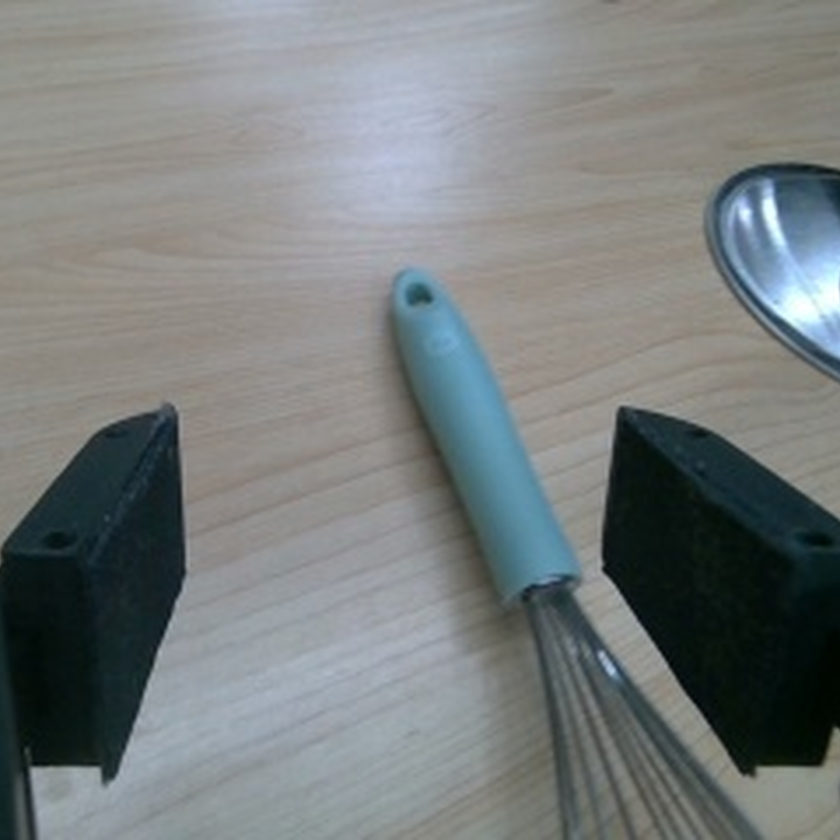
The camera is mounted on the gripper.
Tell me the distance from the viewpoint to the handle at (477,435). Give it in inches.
Roughly 8.6 inches.
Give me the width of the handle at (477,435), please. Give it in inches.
Roughly 0.9 inches.
